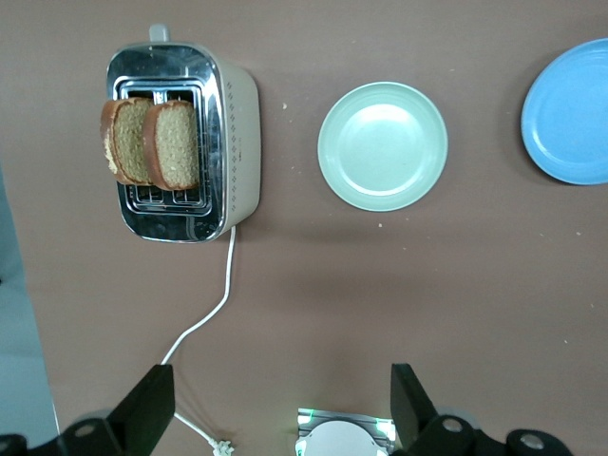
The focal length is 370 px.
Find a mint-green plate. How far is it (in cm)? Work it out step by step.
Position in the image: (383, 137)
Endpoints: (382, 82), (382, 211)
Span in the image = 211 − 82 = 129 px
Physical span ≈ 20.1 cm
Depth = focal length × physical span / span in the image = 370 × 20.1 / 129 = 57.7 cm
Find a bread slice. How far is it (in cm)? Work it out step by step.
Position in the image: (123, 116)
Endpoints: (125, 183), (127, 99)
Span in the image = √((127 − 125)² + (183 − 99)²) = 84 px
Physical span ≈ 10.1 cm
Depth = focal length × physical span / span in the image = 370 × 10.1 / 84 = 44.5 cm
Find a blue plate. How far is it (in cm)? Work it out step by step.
Position in the image: (564, 116)
Endpoints: (564, 53), (564, 180)
Span in the image = 180 − 53 = 127 px
Physical span ≈ 18.0 cm
Depth = focal length × physical span / span in the image = 370 × 18.0 / 127 = 52.4 cm
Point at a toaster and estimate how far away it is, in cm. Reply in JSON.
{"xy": [161, 70], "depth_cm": 44.1}
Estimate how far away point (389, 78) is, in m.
0.574
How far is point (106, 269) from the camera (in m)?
0.742
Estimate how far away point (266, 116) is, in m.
0.618
